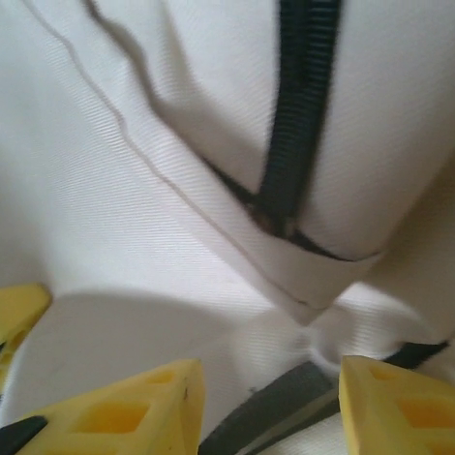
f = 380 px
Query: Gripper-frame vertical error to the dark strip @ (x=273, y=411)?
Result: down by 1.0 inches
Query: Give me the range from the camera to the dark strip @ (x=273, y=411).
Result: approximately 4.5 inches
